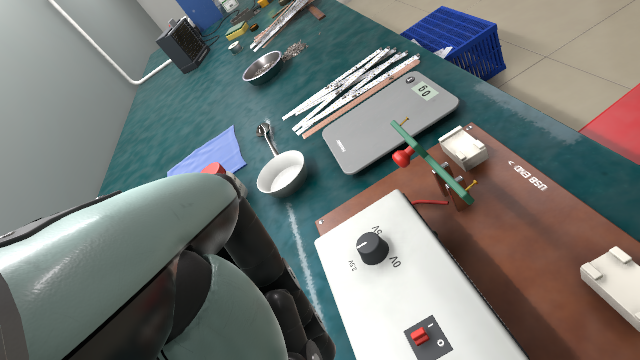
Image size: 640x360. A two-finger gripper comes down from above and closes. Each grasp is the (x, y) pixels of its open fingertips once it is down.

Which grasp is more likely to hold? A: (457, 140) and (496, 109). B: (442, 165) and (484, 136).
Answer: B

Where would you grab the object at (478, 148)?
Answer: [[445, 163], [482, 139]]

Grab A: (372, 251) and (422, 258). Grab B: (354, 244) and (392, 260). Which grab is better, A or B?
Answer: B

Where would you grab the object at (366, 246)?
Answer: [[354, 265], [393, 235]]

